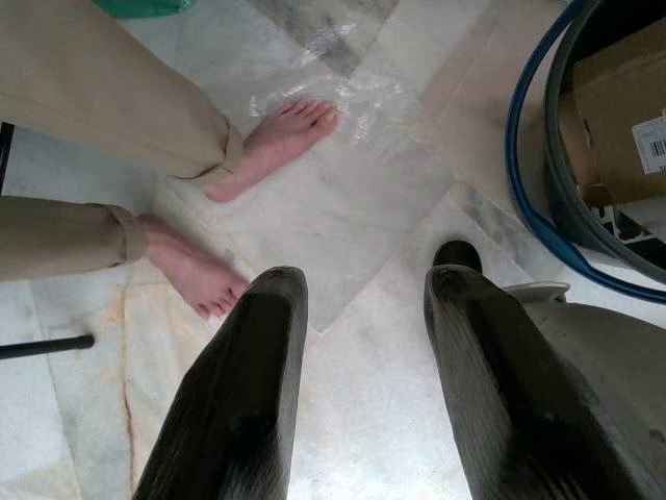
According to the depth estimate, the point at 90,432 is 0.721 meters from the camera.
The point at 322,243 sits 0.643 meters from the camera.
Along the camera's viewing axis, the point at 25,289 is 0.758 meters out.
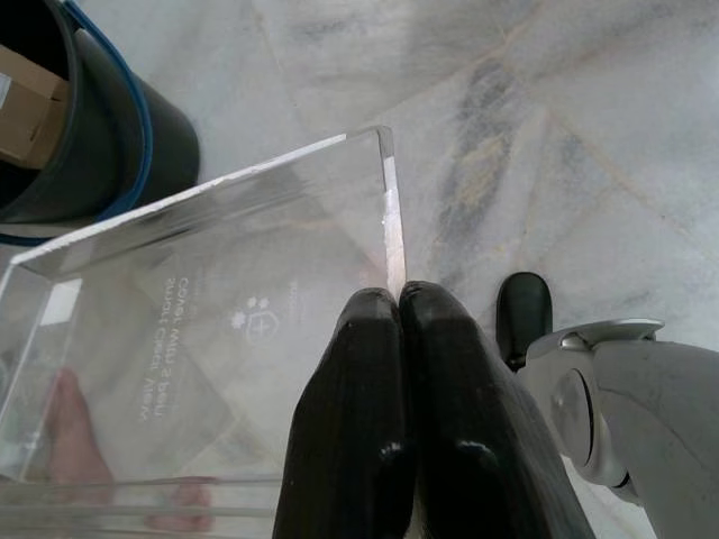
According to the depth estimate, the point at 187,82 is 0.752 meters from the camera.
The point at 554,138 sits 0.609 meters from the camera.
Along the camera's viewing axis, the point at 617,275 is 0.584 meters out.
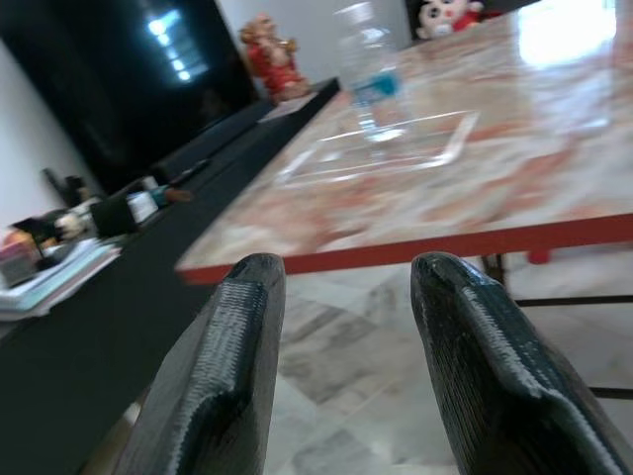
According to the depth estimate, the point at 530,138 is 0.319 meters from the camera.
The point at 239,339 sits 0.060 meters from the camera.
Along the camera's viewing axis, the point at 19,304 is 0.814 meters out.
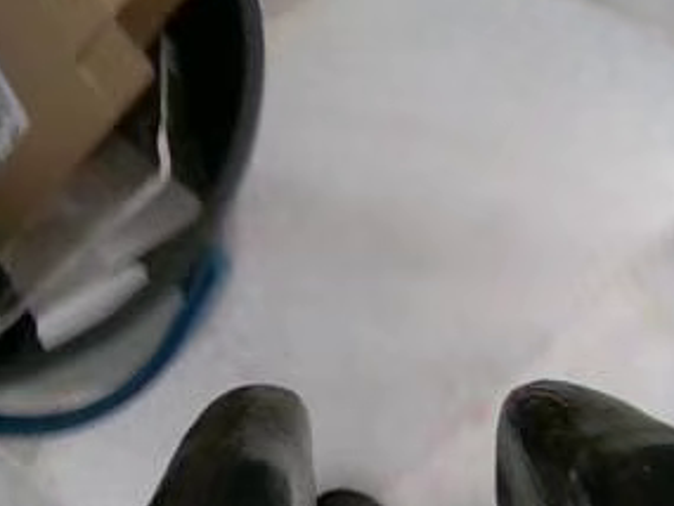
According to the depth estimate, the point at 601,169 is 0.696 meters from the camera.
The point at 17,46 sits 0.410 meters from the camera.
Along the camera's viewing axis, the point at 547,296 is 0.679 meters out.
